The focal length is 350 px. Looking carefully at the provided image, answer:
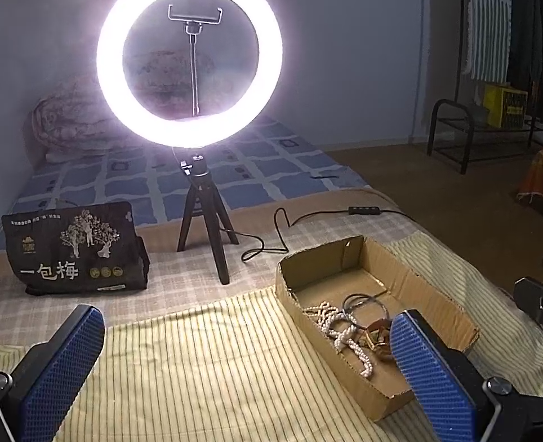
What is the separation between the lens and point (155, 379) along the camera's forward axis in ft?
1.250

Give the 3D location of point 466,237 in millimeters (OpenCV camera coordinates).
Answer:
(807, 71, 1275)

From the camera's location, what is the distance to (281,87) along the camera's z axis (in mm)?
1795

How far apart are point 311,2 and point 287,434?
6.243 feet

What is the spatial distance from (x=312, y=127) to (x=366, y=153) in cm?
39.5

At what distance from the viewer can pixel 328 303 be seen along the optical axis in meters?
0.496

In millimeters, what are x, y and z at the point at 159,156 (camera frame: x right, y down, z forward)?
(-371, -214, 1096)

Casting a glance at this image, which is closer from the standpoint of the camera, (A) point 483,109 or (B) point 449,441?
(B) point 449,441

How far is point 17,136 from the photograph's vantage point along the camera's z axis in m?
0.884

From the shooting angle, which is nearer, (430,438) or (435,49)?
(430,438)

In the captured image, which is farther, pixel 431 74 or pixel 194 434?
pixel 431 74

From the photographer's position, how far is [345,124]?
6.695ft

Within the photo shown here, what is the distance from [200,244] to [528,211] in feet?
5.481

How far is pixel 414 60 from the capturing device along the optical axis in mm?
1976

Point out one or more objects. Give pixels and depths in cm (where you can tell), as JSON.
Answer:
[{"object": "bead strand", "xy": [342, 335]}, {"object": "box", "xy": [378, 323], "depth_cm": 43.1}]

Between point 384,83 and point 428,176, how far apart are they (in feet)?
2.183

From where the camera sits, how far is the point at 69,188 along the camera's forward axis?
2.938 ft

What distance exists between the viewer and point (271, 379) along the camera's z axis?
1.278 feet
